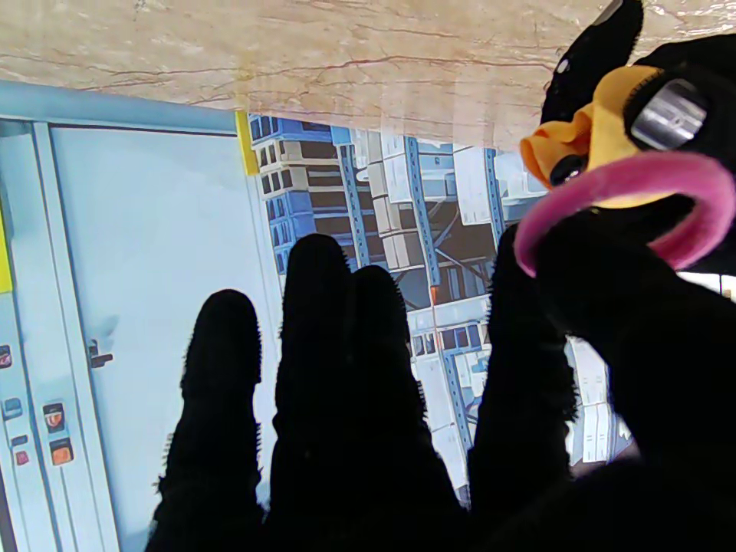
Prompt: The surface at (x=351, y=139) and the surface at (x=59, y=202): which one is nearer to the camera?
(A) the surface at (x=59, y=202)
(B) the surface at (x=351, y=139)
Response: A

Prompt: How far are the surface at (x=211, y=119) and the surface at (x=50, y=408) from each other?
(A) 132 cm
(B) 62 cm
(C) 29 cm
(D) 279 cm
Response: C

Prompt: What depth does the camera see the surface at (x=211, y=119) at?
(A) 65 cm
(B) 43 cm
(C) 29 cm
Response: B

Prompt: If you measured straight from the surface at (x=351, y=139) to the surface at (x=31, y=243) with a ruler, what would you get?
(A) 62 cm
(B) 33 cm
Response: B

Prompt: Any idea how far the surface at (x=203, y=336) is from the surface at (x=59, y=202)?
(A) 57 cm
(B) 35 cm
(C) 21 cm
(D) 93 cm
Response: B

Prompt: Checking: how far is the surface at (x=31, y=243) from my camera right now?
(A) 36 cm
(B) 72 cm
Response: A

